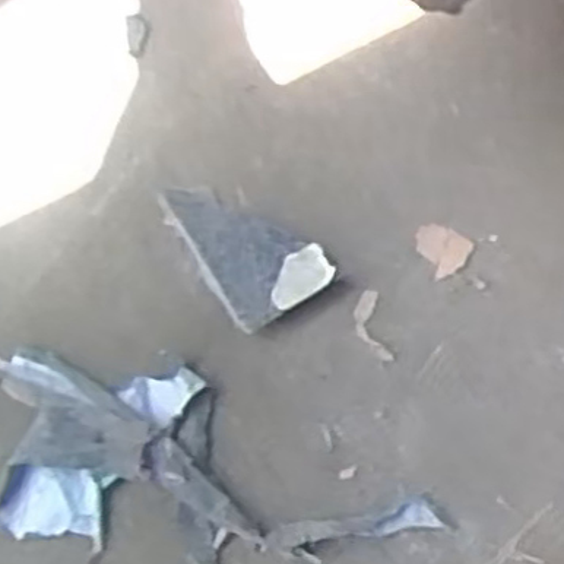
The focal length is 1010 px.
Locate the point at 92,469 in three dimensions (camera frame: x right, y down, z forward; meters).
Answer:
(-0.092, 0.091, 0.493)

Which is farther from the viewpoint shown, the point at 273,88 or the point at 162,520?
the point at 273,88

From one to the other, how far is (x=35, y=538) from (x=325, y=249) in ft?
0.665

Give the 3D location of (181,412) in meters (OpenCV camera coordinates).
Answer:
(-0.050, 0.065, 0.505)

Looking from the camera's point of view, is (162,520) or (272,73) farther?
(272,73)

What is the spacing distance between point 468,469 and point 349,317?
98 millimetres

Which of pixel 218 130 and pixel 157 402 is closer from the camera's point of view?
pixel 157 402

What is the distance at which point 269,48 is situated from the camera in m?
0.586

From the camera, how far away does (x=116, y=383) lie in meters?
0.516

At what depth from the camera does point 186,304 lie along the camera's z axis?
1.741 ft

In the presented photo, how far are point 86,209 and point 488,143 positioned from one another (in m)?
0.222

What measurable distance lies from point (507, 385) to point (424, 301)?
6.1 cm

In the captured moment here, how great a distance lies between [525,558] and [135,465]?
0.635ft

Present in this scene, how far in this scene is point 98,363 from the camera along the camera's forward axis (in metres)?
0.519

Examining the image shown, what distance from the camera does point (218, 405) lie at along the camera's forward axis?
513 mm

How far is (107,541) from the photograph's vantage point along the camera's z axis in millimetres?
495

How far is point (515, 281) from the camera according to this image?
52.8 cm

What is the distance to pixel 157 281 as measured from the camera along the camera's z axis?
21.33 inches

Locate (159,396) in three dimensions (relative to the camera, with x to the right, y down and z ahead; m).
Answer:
(-0.061, 0.058, 0.509)

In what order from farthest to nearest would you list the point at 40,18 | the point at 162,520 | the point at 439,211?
the point at 40,18 → the point at 439,211 → the point at 162,520

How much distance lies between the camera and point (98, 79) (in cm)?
100.4

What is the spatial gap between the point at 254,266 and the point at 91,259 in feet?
0.289

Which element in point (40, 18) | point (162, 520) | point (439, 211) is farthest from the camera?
point (40, 18)
